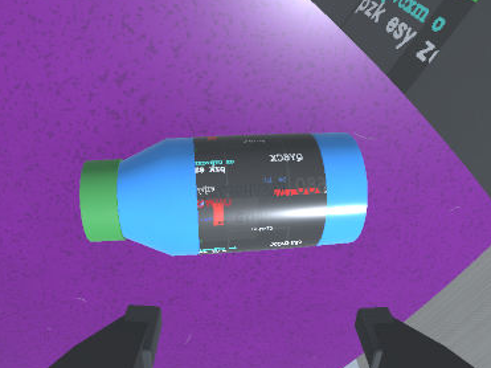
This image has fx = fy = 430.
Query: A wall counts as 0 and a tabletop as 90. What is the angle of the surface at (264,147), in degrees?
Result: 4
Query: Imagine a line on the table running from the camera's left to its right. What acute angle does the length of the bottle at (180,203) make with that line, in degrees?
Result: 3
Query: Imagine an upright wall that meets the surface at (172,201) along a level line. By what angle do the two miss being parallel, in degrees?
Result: 54
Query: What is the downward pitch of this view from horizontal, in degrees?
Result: 50
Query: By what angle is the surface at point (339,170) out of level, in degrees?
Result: 57
